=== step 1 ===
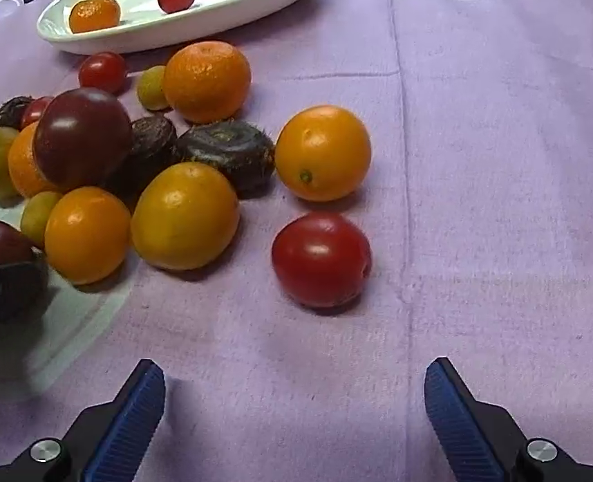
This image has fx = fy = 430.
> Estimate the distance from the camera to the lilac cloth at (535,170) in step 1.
around 17 centimetres
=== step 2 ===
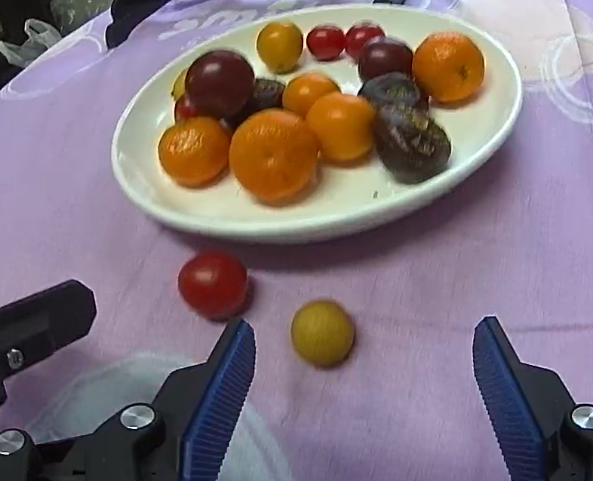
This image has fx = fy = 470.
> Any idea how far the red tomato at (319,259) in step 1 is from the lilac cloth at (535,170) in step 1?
around 12 centimetres
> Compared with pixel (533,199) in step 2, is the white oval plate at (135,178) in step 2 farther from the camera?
yes
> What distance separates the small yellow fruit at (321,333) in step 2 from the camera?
around 18 centimetres
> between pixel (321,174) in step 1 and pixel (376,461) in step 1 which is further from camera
pixel (321,174) in step 1
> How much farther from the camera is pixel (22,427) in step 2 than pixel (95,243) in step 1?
5 centimetres
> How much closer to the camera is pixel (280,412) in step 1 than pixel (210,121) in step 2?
14 centimetres
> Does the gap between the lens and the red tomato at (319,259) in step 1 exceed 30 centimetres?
no
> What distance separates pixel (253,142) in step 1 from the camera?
around 17 centimetres
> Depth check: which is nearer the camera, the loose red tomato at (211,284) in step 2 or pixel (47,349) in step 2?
pixel (47,349) in step 2
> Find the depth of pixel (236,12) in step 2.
around 46 centimetres
